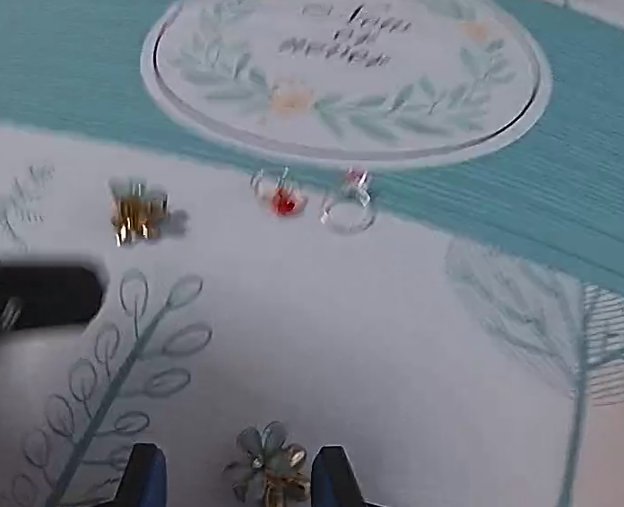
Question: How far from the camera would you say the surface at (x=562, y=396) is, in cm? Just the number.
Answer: 14.9

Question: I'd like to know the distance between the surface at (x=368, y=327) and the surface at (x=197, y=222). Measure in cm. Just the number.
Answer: 7.0

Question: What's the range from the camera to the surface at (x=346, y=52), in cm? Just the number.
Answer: 25.7

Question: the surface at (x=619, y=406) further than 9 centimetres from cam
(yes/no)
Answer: yes

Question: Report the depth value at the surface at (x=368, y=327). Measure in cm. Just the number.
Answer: 16.2

